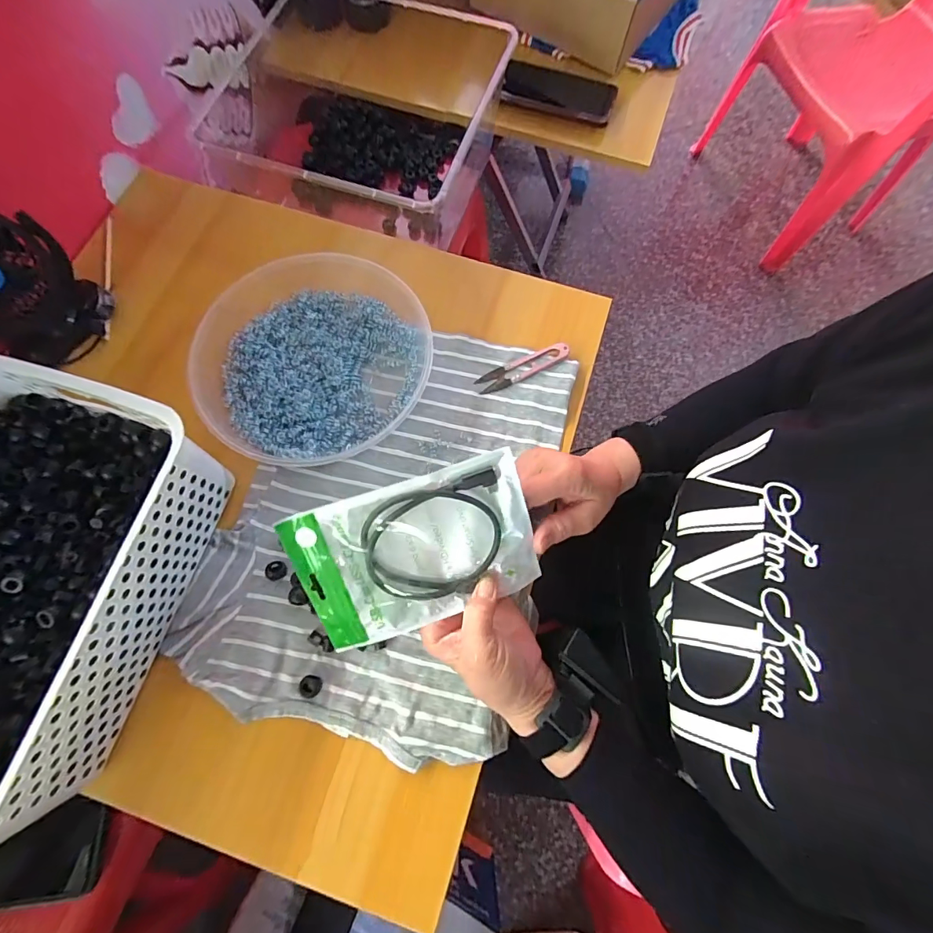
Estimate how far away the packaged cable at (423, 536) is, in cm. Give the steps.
Edge pixels: (301, 586), (528, 511)
Real span ≈ 17.9 cm
Apparent span = √((528 - 301)² + (586 - 511)²) = 239 px
Focal length ≈ 440 px
Depth = focal length · real span / apparent span = 440 · 17.9 / 239 = 33.0 cm
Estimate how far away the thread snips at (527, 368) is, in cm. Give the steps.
Edge pixels: (474, 385), (568, 346)
Real span ≈ 10.5 cm
Apparent span = √((568 - 474)² + (385 - 346)²) = 102 px
Depth = focal length · real span / apparent span = 440 · 10.5 / 102 = 45.3 cm
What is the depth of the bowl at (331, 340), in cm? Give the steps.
Edge pixels: (186, 360), (432, 358)
Real span ≈ 24.4 cm
Apparent span = √((432 - 186)² + (360 - 358)²) = 246 px
Depth = focal length · real span / apparent span = 440 · 24.4 / 246 = 43.6 cm
